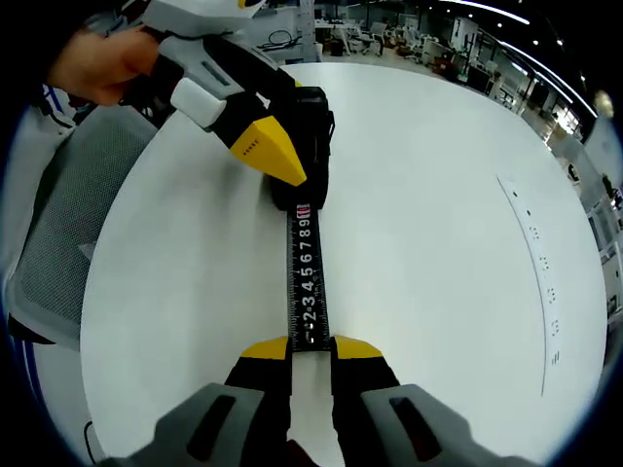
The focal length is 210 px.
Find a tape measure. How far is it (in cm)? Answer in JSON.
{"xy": [308, 318], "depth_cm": 11.7}
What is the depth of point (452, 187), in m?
0.179
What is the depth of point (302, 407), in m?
0.102
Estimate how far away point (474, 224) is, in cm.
15.9
